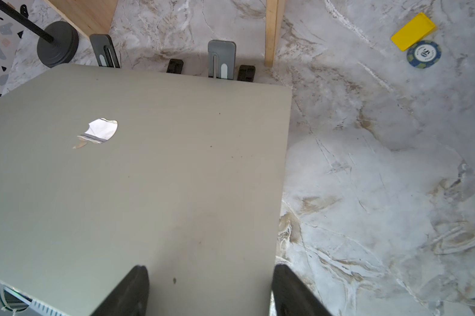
- by how far is the blue poker chip seen at column 424, row 53 above or below the gripper axis in the wrist cam image
No need to be exact.
- Jog 0.08 m up.
- How far forward of the tool tip is the blue poker chip seen at column 424, row 53, along the tool axis? No need to be exact.
- 0.29 m from the fingertips.
- In the wrist-mounted camera's picture, how far above or below the tool's aim does the yellow block seen at column 420, row 26 appear? No need to be exact.
- Moving 0.12 m up aligns it.
- tcp to the yellow block seen at column 420, row 26 along the approach axis, how far
No need to be exact.
- Looks like 0.29 m.
- Identify whether the blue poker chip seen at column 424, row 53 is left or right of the gripper in the image.
- Should be right.
- Estimate the left/right move needed to align the gripper with the yellow block seen at column 420, row 26. No need to be exact.
- It comes to 0.31 m right.
